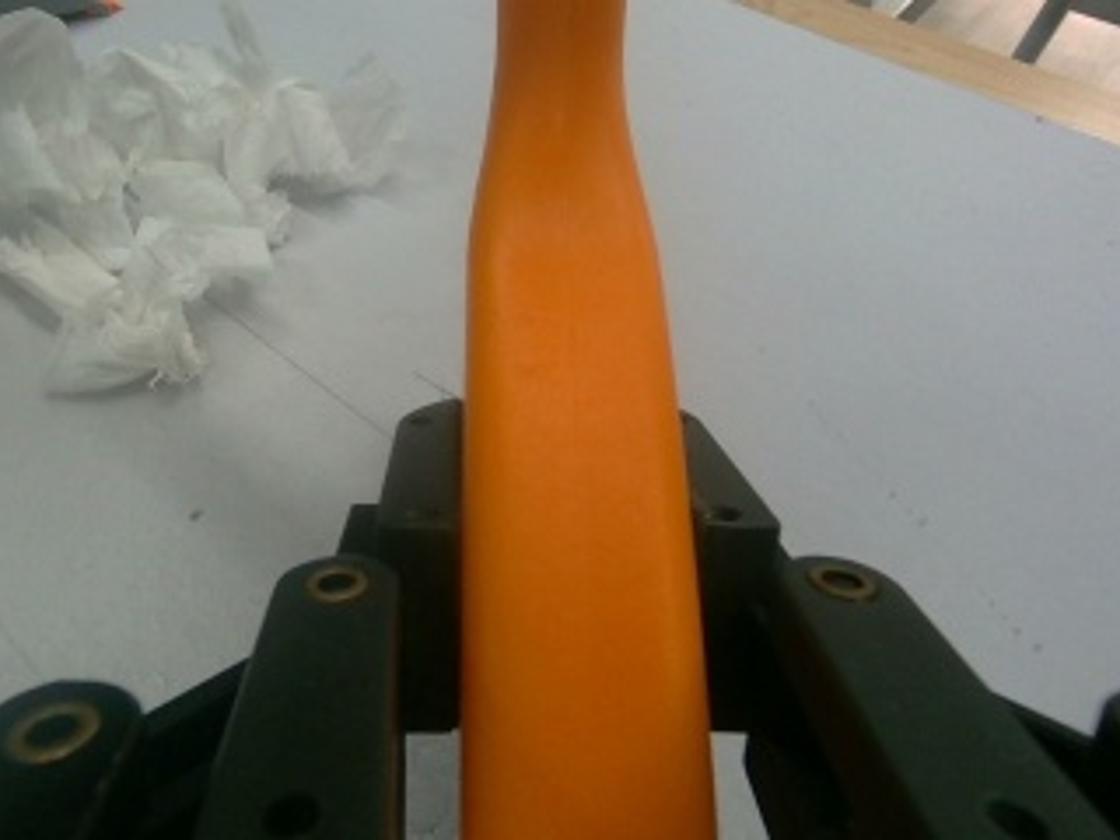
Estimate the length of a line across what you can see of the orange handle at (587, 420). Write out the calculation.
Physical span ≈ 2.2 cm
Endpoints: (467, 420), (677, 420)
Span in pixels = 677 − 467 = 210 px
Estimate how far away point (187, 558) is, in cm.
17.4
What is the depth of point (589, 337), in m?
0.085
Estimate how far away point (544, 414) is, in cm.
8.1
